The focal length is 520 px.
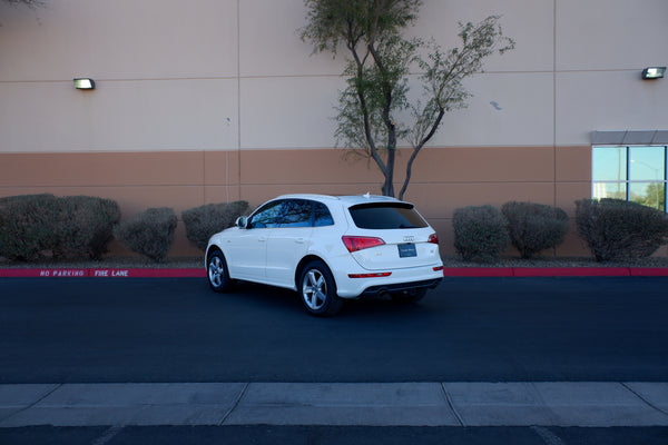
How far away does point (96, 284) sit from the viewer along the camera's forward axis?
1051cm

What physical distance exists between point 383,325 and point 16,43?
558 inches

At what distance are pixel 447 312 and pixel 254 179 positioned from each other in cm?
828

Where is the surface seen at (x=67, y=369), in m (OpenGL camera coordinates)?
(-2.64, -1.46, -5.15)

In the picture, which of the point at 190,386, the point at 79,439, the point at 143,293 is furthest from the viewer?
the point at 143,293

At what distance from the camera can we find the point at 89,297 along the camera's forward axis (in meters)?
8.99

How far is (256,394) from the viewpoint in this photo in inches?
176

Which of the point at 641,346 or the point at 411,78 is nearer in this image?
the point at 641,346

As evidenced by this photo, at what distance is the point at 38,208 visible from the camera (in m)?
12.4

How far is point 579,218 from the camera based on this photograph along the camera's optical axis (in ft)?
40.4

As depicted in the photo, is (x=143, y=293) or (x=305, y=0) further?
(x=305, y=0)

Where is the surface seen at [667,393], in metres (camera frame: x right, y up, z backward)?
(2.85, -1.46, -4.44)

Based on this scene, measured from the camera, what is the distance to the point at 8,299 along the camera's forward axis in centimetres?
883

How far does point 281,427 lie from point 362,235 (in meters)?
3.39

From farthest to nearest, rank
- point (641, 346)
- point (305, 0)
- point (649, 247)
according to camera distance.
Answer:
point (305, 0) > point (649, 247) > point (641, 346)

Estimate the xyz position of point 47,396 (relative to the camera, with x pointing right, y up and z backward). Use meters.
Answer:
(-2.47, -1.50, -4.47)

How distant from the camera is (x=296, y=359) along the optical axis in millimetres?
5402

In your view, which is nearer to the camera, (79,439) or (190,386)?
(79,439)

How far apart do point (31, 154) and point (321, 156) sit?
8.33 m

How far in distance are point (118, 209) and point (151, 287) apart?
15.0ft

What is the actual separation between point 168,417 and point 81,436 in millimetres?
607

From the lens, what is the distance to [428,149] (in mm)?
14195

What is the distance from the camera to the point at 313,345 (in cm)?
592
